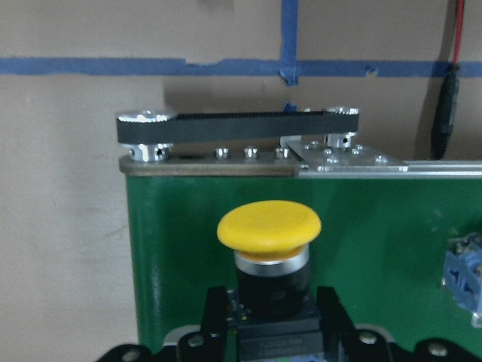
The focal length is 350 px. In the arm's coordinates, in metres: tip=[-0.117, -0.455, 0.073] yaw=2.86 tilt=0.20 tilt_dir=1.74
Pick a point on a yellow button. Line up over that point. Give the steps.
Yellow button: pixel (275, 226)
Spot straight below the gripper: (270, 307)
Offset right in the picture ~ 0.000 m
Offset up in the picture ~ 0.048 m
Picture right, in the arm's axes = (cos(yaw), sin(yaw)) = (cos(2.86), sin(2.86)) = (-0.961, 0.278)
Picture up, in the arm's axes = (-sin(yaw), cos(yaw)) = (-0.278, -0.961)
Move = offset right * picture right + offset up * picture up = 0.000 * (-0.961, 0.278) + 0.048 * (-0.278, -0.961) = (-0.013, -0.046) m
Goal = tip + move = (-0.117, -0.455) + (-0.013, -0.046) = (-0.130, -0.501) m
Length of the move = sqrt((-0.013)**2 + (-0.046)**2) = 0.048 m
Lined up before moving (within 0.02 m)? 0.048 >= 0.02, so no
